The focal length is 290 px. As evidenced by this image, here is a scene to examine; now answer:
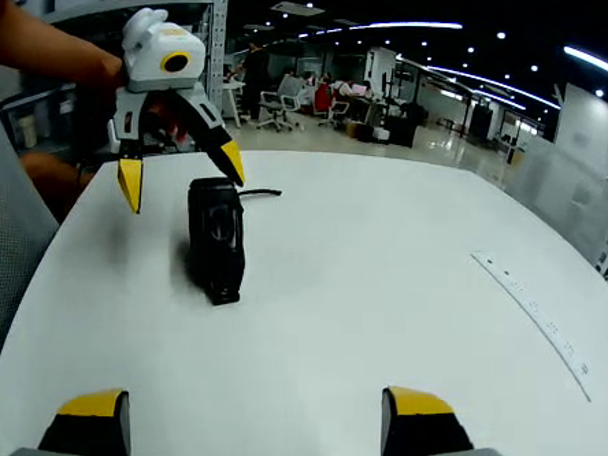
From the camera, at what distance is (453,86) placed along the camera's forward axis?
17.124ft

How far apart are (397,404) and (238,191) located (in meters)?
0.393

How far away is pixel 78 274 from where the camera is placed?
0.222 meters

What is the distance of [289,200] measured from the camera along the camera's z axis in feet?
1.422

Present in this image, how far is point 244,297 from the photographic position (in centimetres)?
24.5

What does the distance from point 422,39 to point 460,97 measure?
1.479 metres

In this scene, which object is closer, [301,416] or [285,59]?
[301,416]

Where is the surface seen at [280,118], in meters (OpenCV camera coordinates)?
(-0.336, -1.762, 4.416)

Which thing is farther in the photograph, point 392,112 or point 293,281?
point 392,112

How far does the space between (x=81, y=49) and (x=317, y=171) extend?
45.6cm

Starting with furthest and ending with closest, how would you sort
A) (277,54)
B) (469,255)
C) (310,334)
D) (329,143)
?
(277,54)
(329,143)
(469,255)
(310,334)

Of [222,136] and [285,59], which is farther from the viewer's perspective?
[285,59]

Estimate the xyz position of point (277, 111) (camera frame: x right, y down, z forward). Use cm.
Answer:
(-37.7, -188.9, 441.8)

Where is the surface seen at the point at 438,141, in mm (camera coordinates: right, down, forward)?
(2676, -1708, 5084)

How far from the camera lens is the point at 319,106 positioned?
482.2cm

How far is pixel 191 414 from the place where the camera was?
14.3 centimetres

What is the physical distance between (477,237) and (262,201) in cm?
37.4

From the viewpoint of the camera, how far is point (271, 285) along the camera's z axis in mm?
265

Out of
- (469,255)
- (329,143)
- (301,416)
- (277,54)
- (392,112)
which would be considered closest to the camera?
(301,416)

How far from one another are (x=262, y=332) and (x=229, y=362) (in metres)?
0.039

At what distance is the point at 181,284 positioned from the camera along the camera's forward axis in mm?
245

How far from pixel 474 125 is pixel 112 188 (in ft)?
22.110

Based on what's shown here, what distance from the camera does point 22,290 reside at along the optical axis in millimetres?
204
